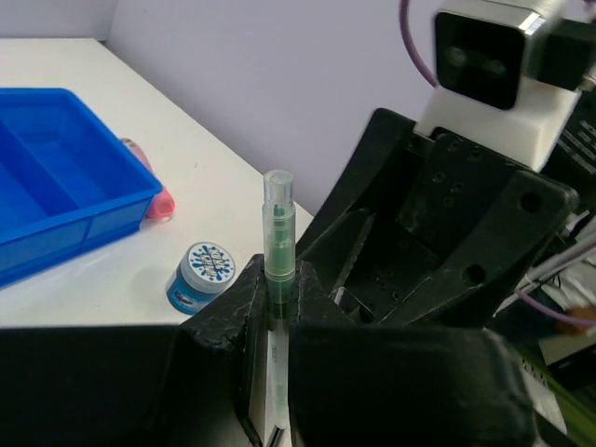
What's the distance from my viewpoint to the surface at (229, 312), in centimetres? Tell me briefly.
The depth is 9 centimeters.

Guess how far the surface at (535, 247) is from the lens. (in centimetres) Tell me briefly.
I'd say 13 centimeters.

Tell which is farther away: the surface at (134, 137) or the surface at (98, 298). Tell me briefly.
The surface at (134, 137) is deeper.

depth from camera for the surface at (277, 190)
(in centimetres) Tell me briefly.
About 10 centimeters from the camera.

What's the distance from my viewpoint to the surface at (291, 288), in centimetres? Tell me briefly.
The depth is 11 centimeters.

